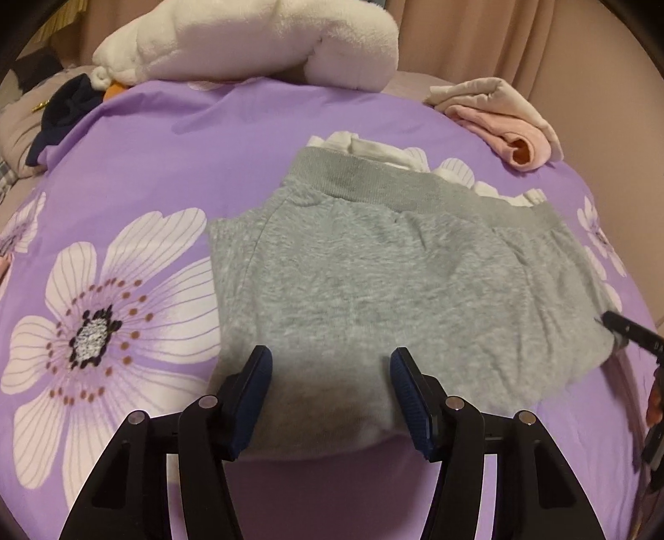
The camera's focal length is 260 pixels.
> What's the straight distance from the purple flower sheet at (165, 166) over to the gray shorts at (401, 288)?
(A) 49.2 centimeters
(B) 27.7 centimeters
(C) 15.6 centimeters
B
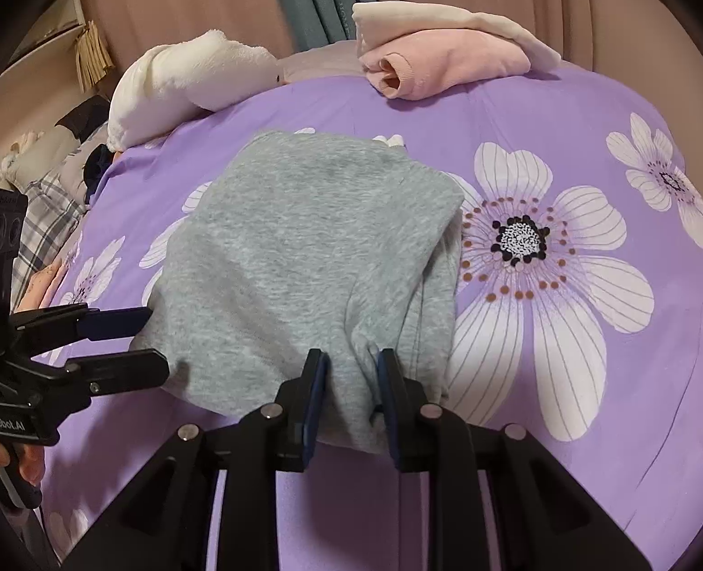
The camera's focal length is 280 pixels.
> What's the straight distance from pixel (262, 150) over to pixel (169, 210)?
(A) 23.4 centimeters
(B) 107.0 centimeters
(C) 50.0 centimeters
A
